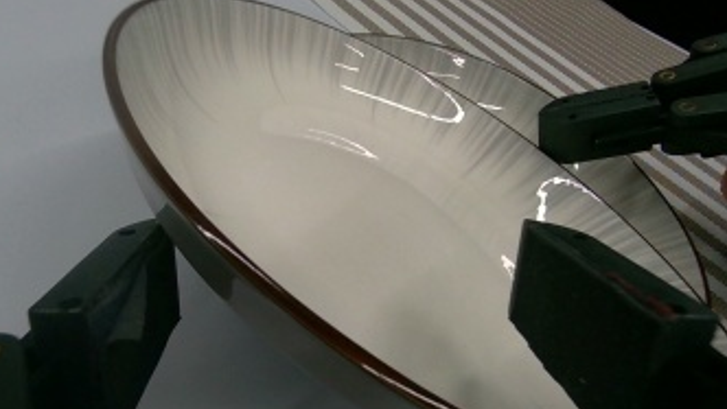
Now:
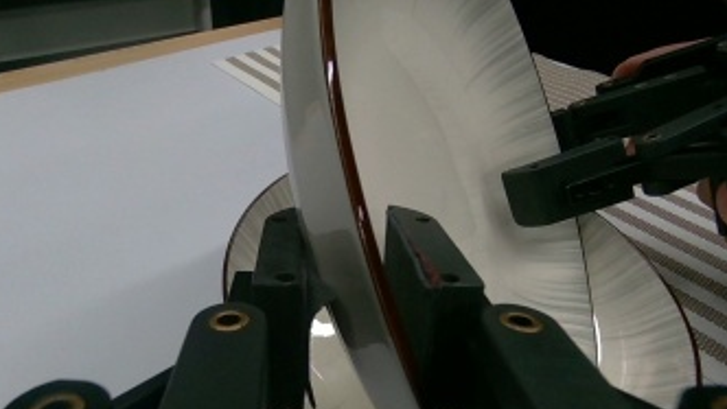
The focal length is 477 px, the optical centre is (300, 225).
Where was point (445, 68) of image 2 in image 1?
out of view
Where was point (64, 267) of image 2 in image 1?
[18, 111]
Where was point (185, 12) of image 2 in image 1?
out of view
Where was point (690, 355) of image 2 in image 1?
[695, 279]
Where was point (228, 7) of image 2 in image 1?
out of view
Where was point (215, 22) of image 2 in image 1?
out of view
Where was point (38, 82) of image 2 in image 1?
out of view
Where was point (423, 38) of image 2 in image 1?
out of view
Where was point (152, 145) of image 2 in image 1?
out of view
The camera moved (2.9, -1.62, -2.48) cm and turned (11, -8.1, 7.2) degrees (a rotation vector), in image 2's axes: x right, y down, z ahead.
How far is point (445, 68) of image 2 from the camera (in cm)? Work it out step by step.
Same point in image 1: out of view, so can't triangulate
Depth by eye ~ 18.3 cm
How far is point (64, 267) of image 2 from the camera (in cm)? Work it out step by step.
Same point in image 1: (18, 111)
Lens distortion: small
Corrected for the turn = (18, 111) rotated by (-11, 8.1, -7.2) degrees = (102, 238)
Disparity in x = 102 - 64 = 38 px
Pixels from centre = 102 - 300 = -198 px
Depth = (focal length * move right - pixels from centre * move ahead) / disparity = (477 * 2.9 - (-198) * (-2.48)) / 38 = (1383.3 - 491.04) / 38 = 892.26 / 38 = 23.5 cm
